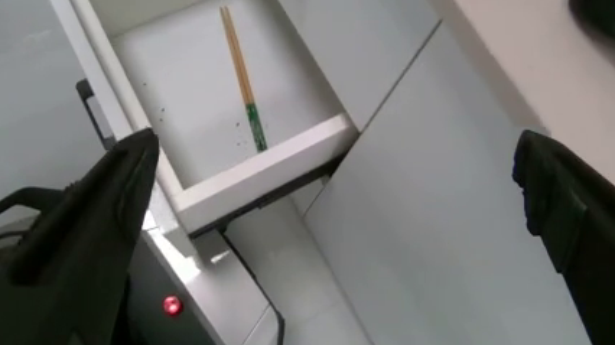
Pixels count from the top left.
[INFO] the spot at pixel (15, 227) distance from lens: 691 millimeters
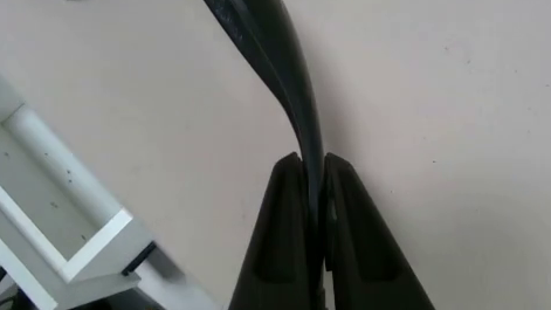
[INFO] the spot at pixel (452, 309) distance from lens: 133 millimeters
